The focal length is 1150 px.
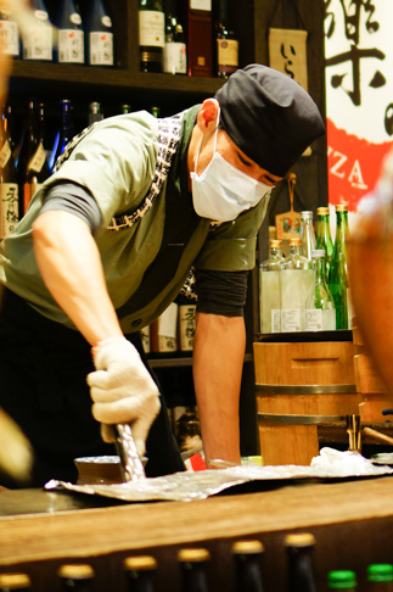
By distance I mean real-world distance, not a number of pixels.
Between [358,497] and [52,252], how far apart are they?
791mm

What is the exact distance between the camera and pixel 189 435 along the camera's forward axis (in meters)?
4.04

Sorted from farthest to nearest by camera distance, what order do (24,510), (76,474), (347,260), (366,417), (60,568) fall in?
1. (366,417)
2. (76,474)
3. (24,510)
4. (60,568)
5. (347,260)

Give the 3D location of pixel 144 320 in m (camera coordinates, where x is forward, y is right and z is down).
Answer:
(2.73, -0.12, 0.06)

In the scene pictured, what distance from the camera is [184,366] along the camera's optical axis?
3904mm

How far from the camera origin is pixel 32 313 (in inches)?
99.4

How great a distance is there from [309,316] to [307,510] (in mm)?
2267

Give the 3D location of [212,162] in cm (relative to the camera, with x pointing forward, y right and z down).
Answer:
(239, 3, -28)

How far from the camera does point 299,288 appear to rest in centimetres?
368

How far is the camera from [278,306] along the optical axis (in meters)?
3.75

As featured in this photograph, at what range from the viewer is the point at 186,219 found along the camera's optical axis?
2561mm

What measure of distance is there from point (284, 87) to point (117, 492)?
1129mm

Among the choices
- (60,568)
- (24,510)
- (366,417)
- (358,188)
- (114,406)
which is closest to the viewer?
(60,568)

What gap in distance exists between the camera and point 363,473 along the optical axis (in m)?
1.71

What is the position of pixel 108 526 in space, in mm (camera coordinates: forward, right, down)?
(1273, -95, 248)

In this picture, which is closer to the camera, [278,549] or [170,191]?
[278,549]

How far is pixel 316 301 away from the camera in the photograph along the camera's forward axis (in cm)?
368

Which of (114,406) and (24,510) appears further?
(114,406)

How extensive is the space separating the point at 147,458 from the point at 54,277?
0.38m

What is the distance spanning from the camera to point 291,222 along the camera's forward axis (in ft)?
12.8

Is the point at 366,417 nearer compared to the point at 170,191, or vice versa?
the point at 170,191

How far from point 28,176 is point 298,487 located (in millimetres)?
2343

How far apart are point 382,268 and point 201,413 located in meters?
2.37
